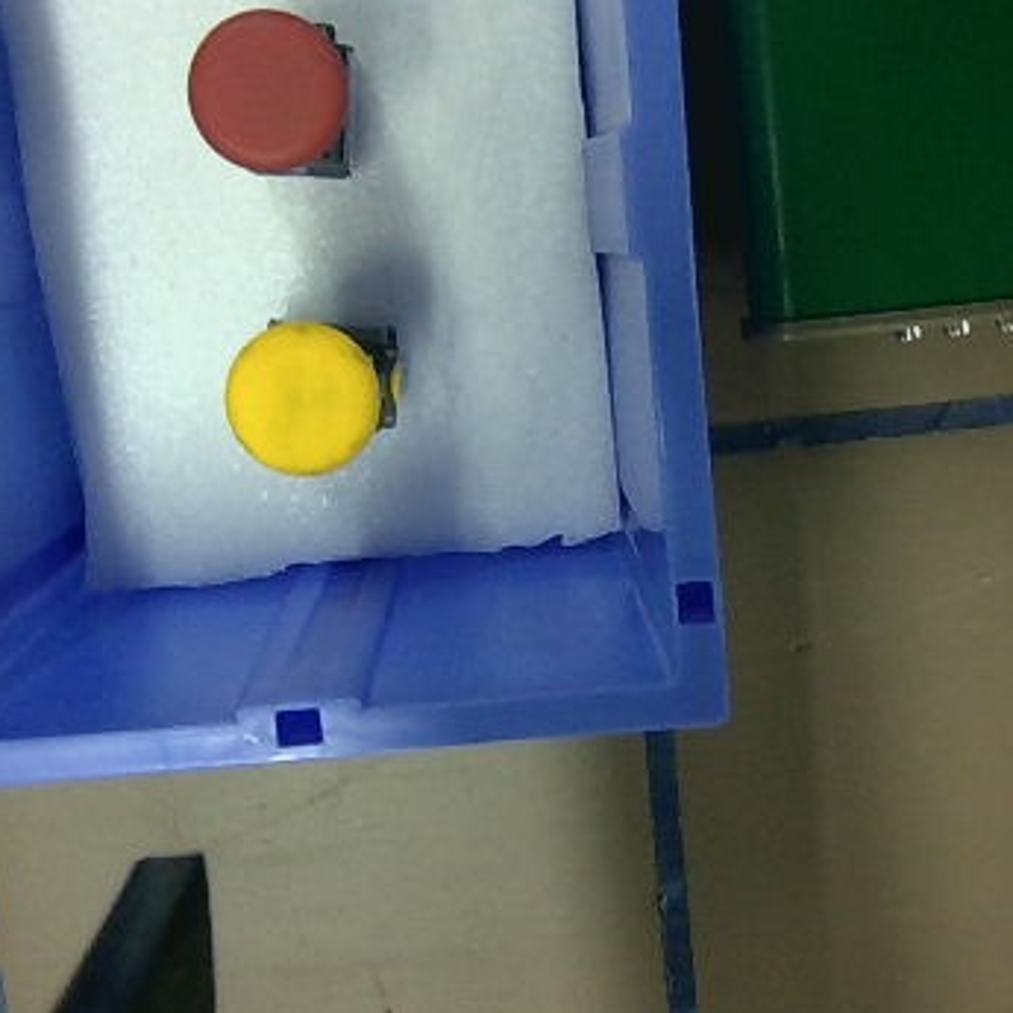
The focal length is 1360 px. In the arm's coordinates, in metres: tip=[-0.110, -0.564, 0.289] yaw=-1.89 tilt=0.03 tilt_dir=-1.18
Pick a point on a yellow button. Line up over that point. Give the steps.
Yellow button: at (303, 380)
Going straight down, the gripper lands at: (538, 505)
Offset right in the image ≈ -0.060 m
Offset up in the image ≈ 0.047 m
Image right, in the arm's axes = (cos(yaw), sin(yaw)) = (cos(-1.89), sin(-1.89)) = (-0.314, -0.949)
Image up, in the arm's axes = (-sin(yaw), cos(yaw)) = (0.949, -0.314)
Move = offset right × image right + offset up × image up = -0.060 × (-0.314, -0.949) + 0.047 × (0.949, -0.314) = (0.063, 0.042) m
New position = tip + move = (-0.110, -0.564) + (0.063, 0.042) = (-0.047, -0.522) m
Length of the move = √(0.063² + 0.042²) = 0.076 m
Already lined up (within 0.02 m)? 0.076 ≥ 0.02, so no
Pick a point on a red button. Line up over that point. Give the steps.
Red button: at (271, 86)
Going straight down, the gripper lands at: (538, 505)
Offset right in the image ≈ -0.065 m
Offset up in the image ≈ 0.118 m
Image right, in the arm's axes = (cos(yaw), sin(yaw)) = (cos(-1.89), sin(-1.89)) = (-0.314, -0.949)
Image up, in the arm's axes = (-sin(yaw), cos(yaw)) = (0.949, -0.314)
Move = offset right × image right + offset up × image up = -0.065 × (-0.314, -0.949) + 0.118 × (0.949, -0.314) = (0.132, 0.025) m
New position = tip + move = (-0.110, -0.564) + (0.132, 0.025) = (0.022, -0.539) m
Length of the move = √(0.132² + 0.025²) = 0.134 m
Already lined up (within 0.02 m)? 0.134 ≥ 0.02, so no
